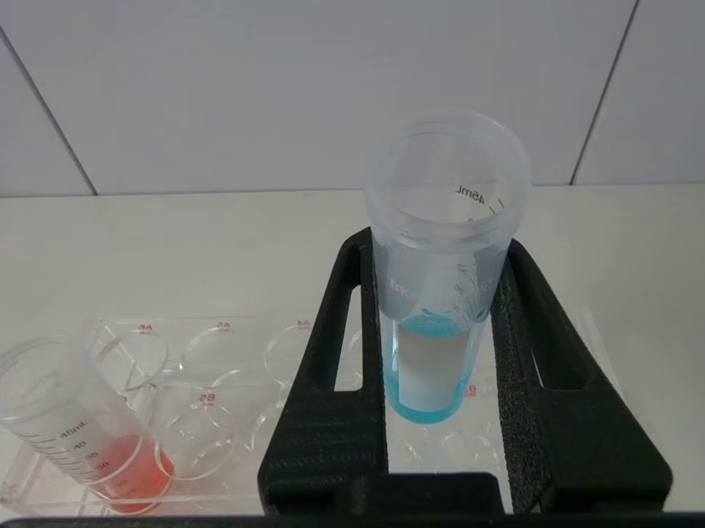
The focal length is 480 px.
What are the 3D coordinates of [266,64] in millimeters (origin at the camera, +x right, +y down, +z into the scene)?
(-57, -135, 324)

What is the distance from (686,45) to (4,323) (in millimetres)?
503

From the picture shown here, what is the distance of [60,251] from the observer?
0.38 metres

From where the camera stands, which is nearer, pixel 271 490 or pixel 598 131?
pixel 271 490

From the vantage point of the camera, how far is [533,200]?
39.6 centimetres

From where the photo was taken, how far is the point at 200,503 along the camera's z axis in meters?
0.25

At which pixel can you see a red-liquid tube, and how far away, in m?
[76,433], 0.184 m

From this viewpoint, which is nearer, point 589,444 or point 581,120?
point 589,444

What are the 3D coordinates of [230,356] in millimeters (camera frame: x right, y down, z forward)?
(-76, 59, 310)

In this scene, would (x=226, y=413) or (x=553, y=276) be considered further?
(x=553, y=276)

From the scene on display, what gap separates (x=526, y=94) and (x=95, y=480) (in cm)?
34.2

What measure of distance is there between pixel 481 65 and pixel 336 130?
116mm

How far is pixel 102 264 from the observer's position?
0.37 metres

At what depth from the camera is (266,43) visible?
0.31m

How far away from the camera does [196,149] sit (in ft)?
1.24

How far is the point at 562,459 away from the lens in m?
0.06

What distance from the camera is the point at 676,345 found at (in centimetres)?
29.9

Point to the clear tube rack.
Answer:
(222, 352)

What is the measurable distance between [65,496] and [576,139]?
0.41 meters
